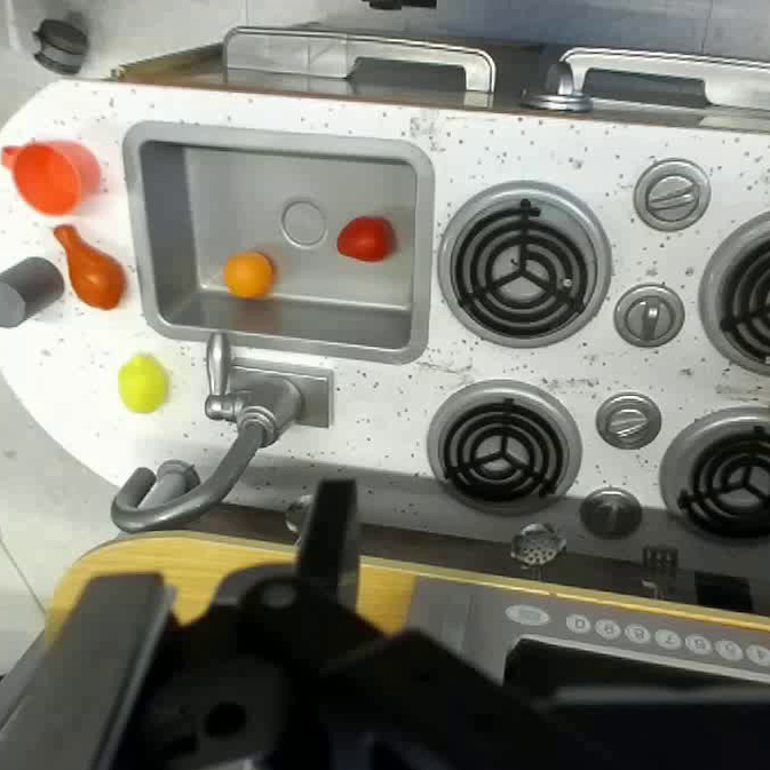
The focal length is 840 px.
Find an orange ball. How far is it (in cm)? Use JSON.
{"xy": [246, 270], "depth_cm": 72.6}
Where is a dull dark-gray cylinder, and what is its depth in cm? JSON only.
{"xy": [22, 290], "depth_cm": 67.8}
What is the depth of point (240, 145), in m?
0.64
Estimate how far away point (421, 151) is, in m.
0.62
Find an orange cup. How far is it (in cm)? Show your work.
Pixel: (53, 167)
Opposite edges: (15, 184), (98, 169)
Size in the image = sqrt((98 - 15)**2 + (184 - 169)**2) = 84 px
Actual size ~ 6.6 cm
Distance = focal length * actual size / size in the image = 840 * 6.6 / 84 = 66.0 cm
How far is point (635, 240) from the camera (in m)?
0.63
